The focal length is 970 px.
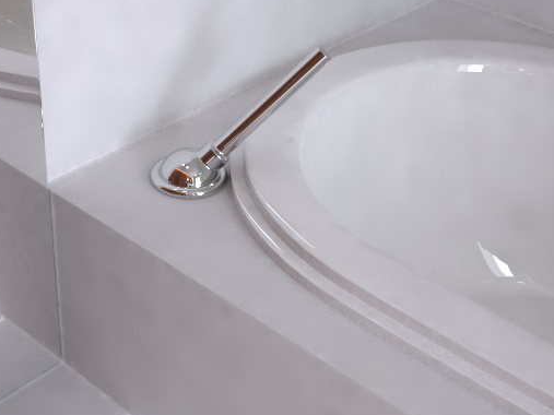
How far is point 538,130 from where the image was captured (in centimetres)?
175

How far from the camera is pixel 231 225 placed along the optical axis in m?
1.30

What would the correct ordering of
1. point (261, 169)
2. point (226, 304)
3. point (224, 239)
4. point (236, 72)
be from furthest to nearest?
point (236, 72)
point (261, 169)
point (224, 239)
point (226, 304)

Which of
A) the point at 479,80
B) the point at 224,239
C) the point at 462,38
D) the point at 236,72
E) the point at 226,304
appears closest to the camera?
the point at 226,304

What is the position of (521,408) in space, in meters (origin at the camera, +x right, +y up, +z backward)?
(0.26, -0.21, -1.04)

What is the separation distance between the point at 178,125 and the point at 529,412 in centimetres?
73

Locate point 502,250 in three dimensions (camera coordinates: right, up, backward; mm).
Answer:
(420, -80, -1837)

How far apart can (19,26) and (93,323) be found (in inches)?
18.1

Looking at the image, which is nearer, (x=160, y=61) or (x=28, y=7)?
(x=28, y=7)

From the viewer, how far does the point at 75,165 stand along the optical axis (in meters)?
1.39

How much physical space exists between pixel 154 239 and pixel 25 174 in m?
0.20

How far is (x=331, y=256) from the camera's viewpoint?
3.95 ft

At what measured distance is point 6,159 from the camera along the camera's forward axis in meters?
1.25

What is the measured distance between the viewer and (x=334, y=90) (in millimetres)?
1584

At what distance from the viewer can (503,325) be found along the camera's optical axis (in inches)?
44.0

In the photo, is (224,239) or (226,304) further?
(224,239)

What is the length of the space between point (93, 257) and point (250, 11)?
1.62ft

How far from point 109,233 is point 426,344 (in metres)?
0.45

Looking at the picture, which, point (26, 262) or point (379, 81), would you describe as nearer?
point (26, 262)

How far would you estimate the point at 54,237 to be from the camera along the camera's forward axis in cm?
139

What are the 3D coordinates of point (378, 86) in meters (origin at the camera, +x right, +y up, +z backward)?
(0.17, 0.21, -1.66)

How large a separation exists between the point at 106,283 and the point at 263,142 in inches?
12.1

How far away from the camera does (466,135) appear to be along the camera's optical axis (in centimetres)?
176
